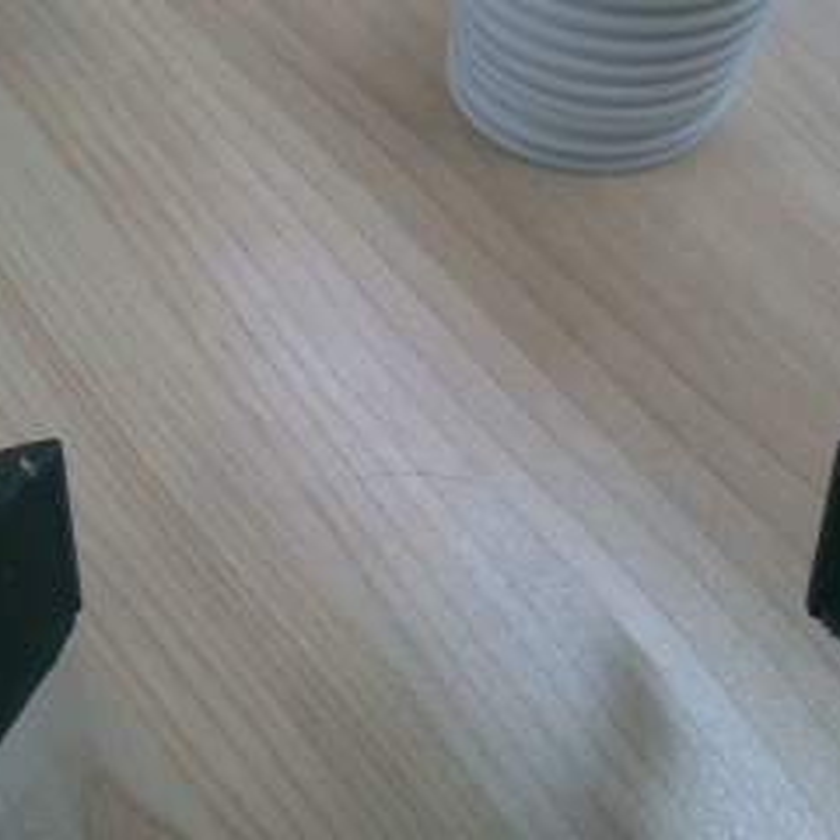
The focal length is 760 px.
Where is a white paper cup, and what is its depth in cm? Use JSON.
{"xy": [593, 82], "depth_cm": 16.2}
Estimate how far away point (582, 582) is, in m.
0.138
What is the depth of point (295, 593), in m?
0.138
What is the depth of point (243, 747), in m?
0.126
